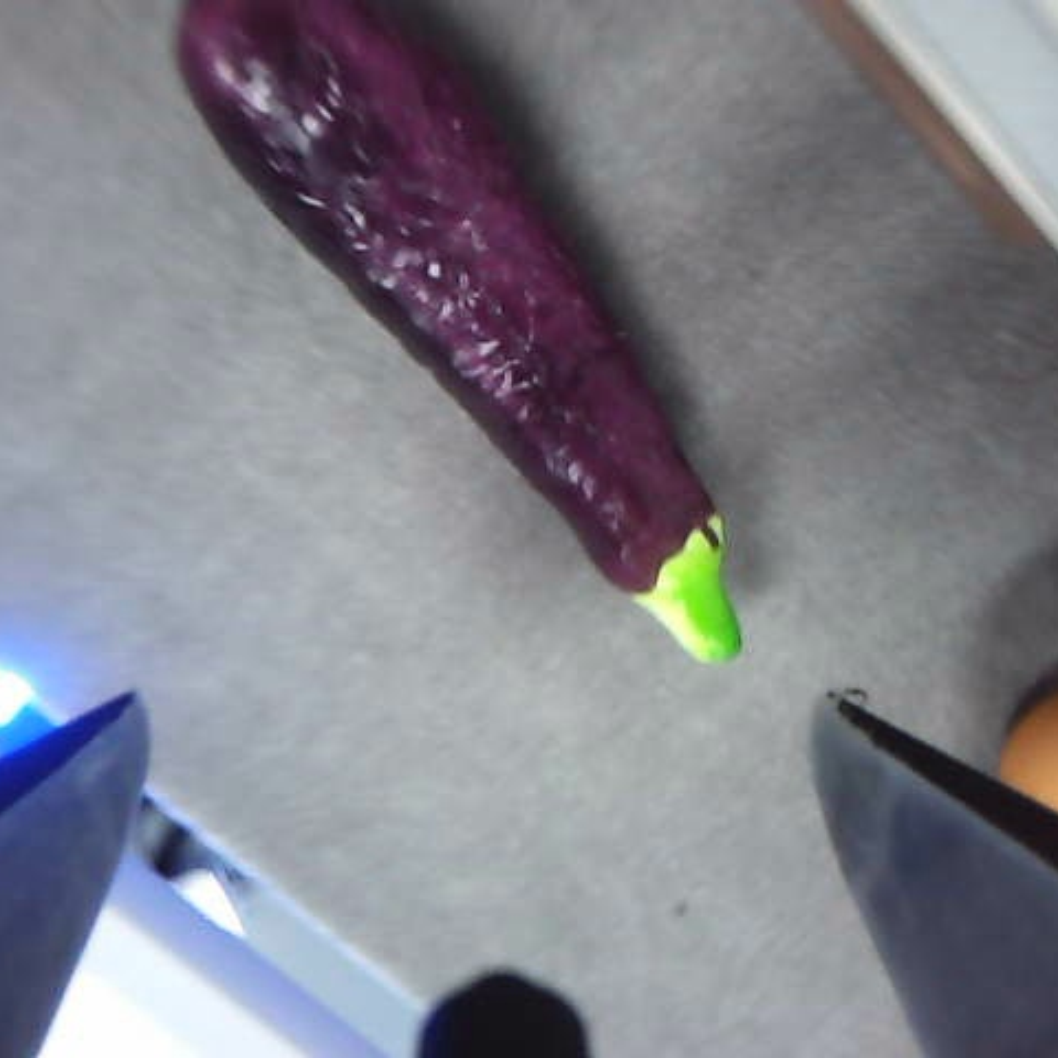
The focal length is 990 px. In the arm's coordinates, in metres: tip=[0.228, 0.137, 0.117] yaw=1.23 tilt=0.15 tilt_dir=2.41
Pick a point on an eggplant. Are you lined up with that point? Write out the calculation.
Eggplant: pixel (448, 285)
Where the gripper would land: (459, 527)
Offset right in the image ≈ -0.003 m
Offset up in the image ≈ 0.057 m
Image right, in the arm's axes = (cos(yaw), sin(yaw)) = (cos(1.23), sin(1.23)) = (0.334, 0.942)
Image up, in the arm's axes = (-sin(yaw), cos(yaw)) = (-0.942, 0.334)
Move = offset right × image right + offset up × image up = -0.003 × (0.334, 0.942) + 0.057 × (-0.942, 0.334) = (-0.055, 0.016) m
Target = tip + move = (0.228, 0.137) + (-0.055, 0.016) = (0.173, 0.153) m
Length of the move = √((-0.055)² + 0.016²) = 0.057 m
Lined up (within 0.02 m)? 0.057 ≥ 0.02, so no
